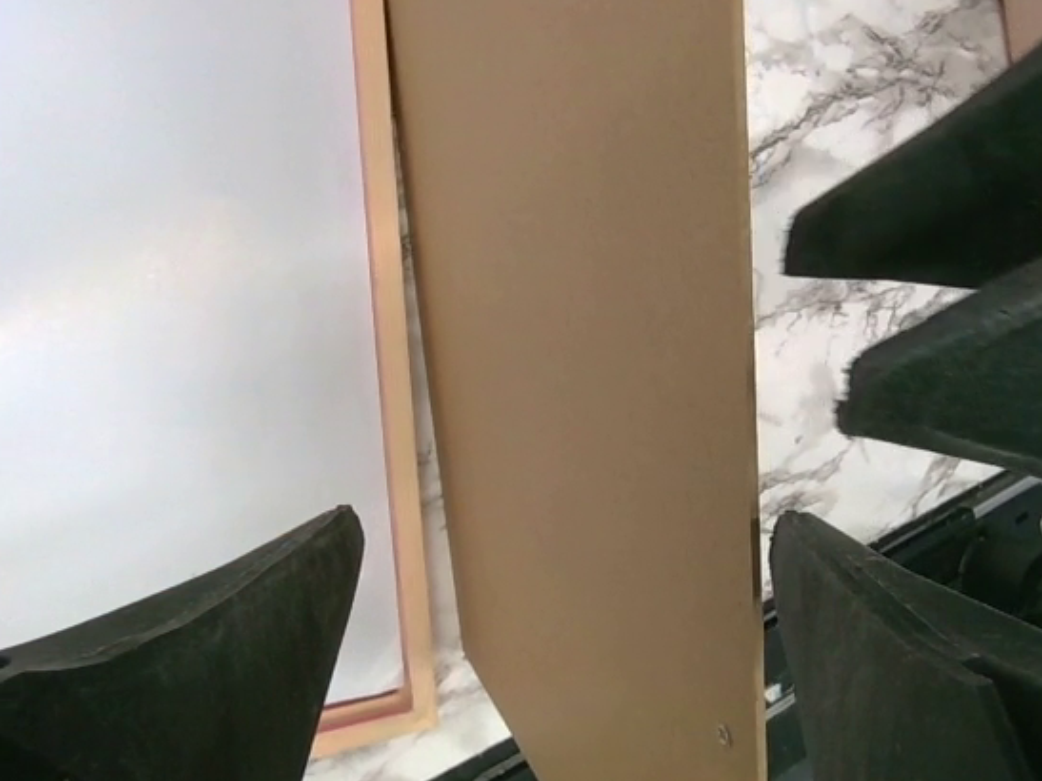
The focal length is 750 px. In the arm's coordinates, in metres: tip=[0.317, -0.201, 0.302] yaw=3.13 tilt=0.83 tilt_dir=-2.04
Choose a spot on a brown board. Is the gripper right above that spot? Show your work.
Brown board: pixel (572, 98)
Going straight down, the gripper lands at: (363, 401)
Offset right in the picture ≈ 0.024 m
Offset up in the picture ≈ 0.098 m
Picture right, in the arm's axes = (cos(yaw), sin(yaw)) = (cos(3.13), sin(3.13)) = (-1.000, 0.012)
Picture up, in the arm's axes = (-sin(yaw), cos(yaw)) = (-0.012, -1.000)
Move = offset right × picture right + offset up × picture up = 0.024 × (-1.000, 0.012) + 0.098 × (-0.012, -1.000) = (-0.025, -0.098) m
Target = tip + move = (0.317, -0.201) + (-0.025, -0.098) = (0.292, -0.299) m
Distance to move = √((-0.025)² + (-0.098)²) = 0.101 m
Lined up (within 0.02 m)? 0.101 ≥ 0.02, so no
